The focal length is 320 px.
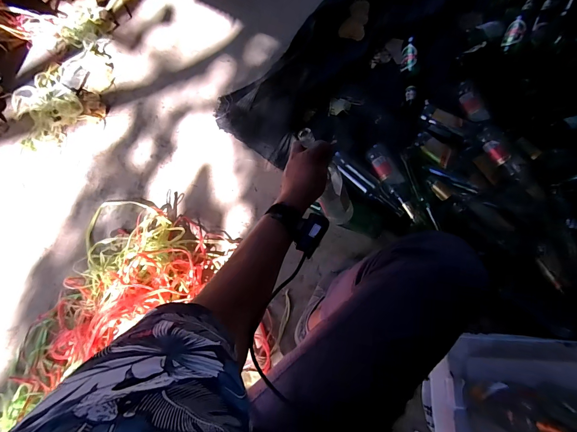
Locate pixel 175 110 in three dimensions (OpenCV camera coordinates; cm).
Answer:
(-41.6, -39.0, 116.6)

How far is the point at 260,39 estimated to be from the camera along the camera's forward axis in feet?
4.084

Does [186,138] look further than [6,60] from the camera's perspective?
No

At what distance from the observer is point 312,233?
0.499 m

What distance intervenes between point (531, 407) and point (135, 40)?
5.456ft

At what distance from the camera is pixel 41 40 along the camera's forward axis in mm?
1295

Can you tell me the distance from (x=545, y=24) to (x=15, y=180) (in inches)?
75.80

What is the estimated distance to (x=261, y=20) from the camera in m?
1.245

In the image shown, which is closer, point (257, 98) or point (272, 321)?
point (272, 321)

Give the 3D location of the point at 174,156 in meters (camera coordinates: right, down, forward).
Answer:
(-0.398, -0.207, 1.105)

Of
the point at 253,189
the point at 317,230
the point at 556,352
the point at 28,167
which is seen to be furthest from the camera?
the point at 28,167

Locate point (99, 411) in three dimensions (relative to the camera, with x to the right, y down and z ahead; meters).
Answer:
(-0.100, 0.103, 0.168)

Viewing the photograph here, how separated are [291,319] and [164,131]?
31.14 inches

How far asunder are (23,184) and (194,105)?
0.685m

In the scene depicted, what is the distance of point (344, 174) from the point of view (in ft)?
3.201

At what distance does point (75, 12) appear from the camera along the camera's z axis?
133.8cm

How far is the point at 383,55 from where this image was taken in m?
1.152

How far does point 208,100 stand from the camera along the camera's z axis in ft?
3.860

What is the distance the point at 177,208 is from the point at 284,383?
0.759m

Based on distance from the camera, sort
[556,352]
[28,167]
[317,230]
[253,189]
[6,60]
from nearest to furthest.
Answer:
[317,230] → [556,352] → [253,189] → [28,167] → [6,60]

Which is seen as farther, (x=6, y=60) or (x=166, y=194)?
(x=6, y=60)

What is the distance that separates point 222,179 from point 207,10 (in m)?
0.810

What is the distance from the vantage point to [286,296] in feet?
2.998
